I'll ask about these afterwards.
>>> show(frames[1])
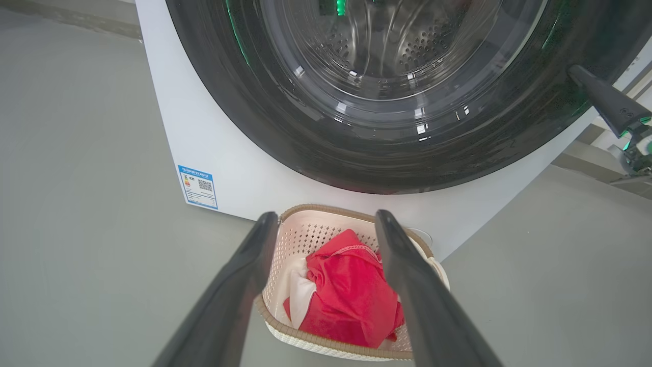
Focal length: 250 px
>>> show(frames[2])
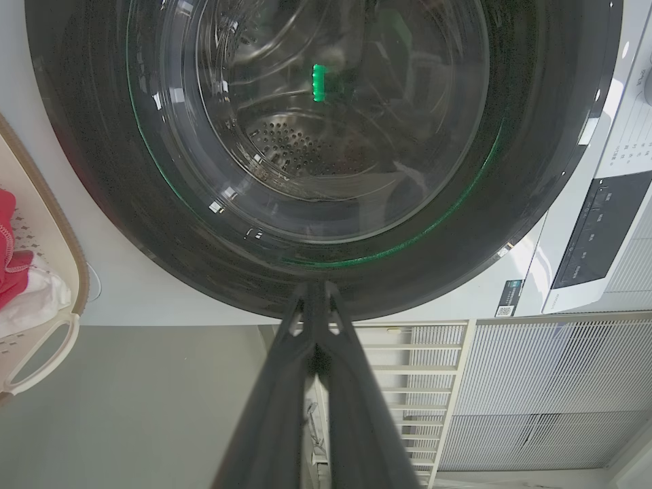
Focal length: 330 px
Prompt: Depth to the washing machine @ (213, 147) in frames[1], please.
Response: 436mm

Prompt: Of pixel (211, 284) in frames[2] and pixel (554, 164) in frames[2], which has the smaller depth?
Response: Pixel (554, 164) in frames[2]

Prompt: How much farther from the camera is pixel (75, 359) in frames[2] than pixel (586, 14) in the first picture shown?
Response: 357mm

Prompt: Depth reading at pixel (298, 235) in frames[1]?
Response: 503mm

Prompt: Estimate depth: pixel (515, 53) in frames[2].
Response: 273mm

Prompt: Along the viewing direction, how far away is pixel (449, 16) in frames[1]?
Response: 281mm

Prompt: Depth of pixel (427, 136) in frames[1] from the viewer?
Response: 333mm

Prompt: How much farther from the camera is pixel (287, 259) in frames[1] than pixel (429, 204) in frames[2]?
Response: 159mm

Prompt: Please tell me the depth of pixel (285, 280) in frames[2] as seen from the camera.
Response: 388mm

